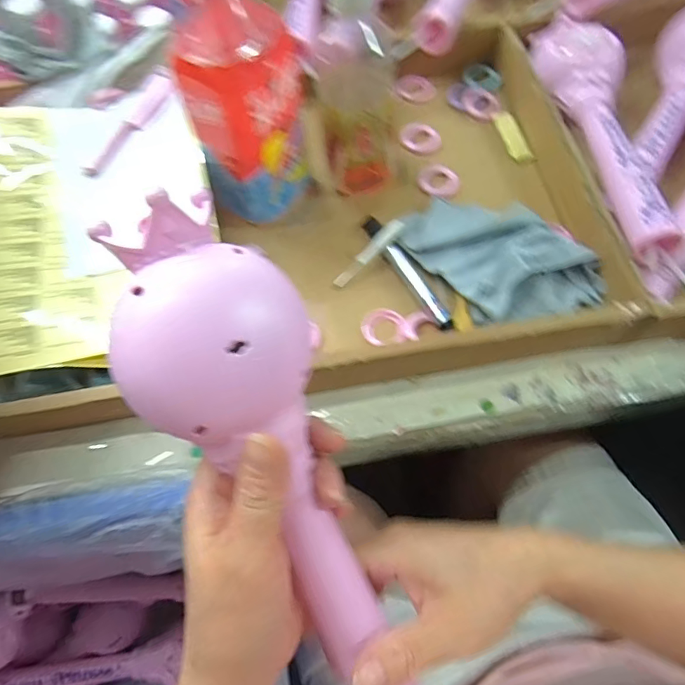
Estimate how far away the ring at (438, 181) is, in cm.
49.5
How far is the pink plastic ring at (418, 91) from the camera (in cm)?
56.0
